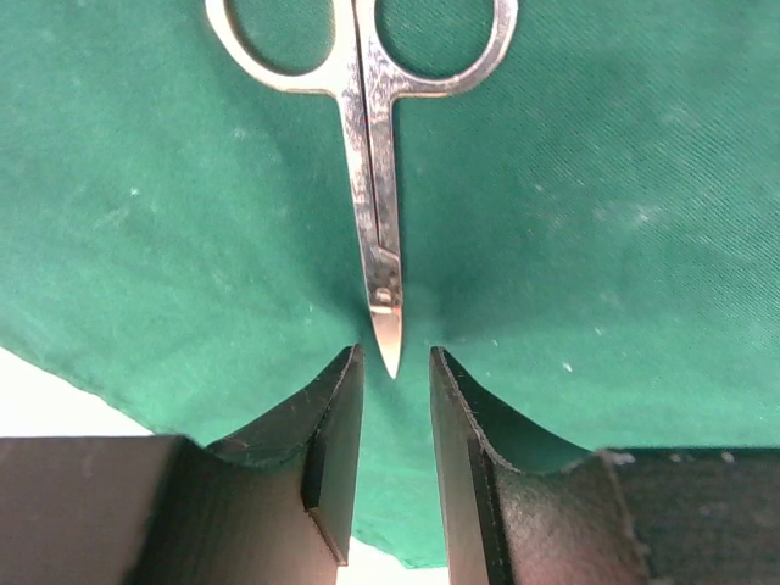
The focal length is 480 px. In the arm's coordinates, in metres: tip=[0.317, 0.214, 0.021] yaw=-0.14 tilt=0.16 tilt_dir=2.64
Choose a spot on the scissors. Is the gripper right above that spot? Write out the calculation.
Scissors: at (358, 73)
Spot straight below the gripper: (398, 340)
Gap right in the image: about -0.007 m
Gap up in the image: about 0.085 m
Image right, in the arm's axes = (cos(yaw), sin(yaw)) = (cos(-0.14), sin(-0.14)) = (0.990, -0.140)
Image up, in the arm's axes = (-sin(yaw), cos(yaw)) = (0.140, 0.990)
Move = gap right * image right + gap up * image up = -0.007 * (0.990, -0.140) + 0.085 * (0.140, 0.990) = (0.005, 0.085) m
Target = tip + move = (0.317, 0.214) + (0.005, 0.085) = (0.322, 0.299) m
Distance to move = sqrt(0.005^2 + 0.085^2) = 0.085 m
Lined up (within 0.02 m)? 0.085 >= 0.02, so no
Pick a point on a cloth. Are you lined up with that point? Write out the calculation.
Cloth: at (591, 195)
Spot straight below the gripper: (398, 340)
Gap right in the image: about 0.043 m
Gap up in the image: about 0.062 m
Image right, in the arm's axes = (cos(yaw), sin(yaw)) = (cos(-0.14), sin(-0.14)) = (0.990, -0.140)
Image up, in the arm's axes = (-sin(yaw), cos(yaw)) = (0.140, 0.990)
Move = gap right * image right + gap up * image up = 0.043 * (0.990, -0.140) + 0.062 * (0.140, 0.990) = (0.051, 0.055) m
Target = tip + move = (0.317, 0.214) + (0.051, 0.055) = (0.368, 0.269) m
Distance to move = sqrt(0.051^2 + 0.055^2) = 0.075 m
Lined up (within 0.02 m)? 0.075 >= 0.02, so no
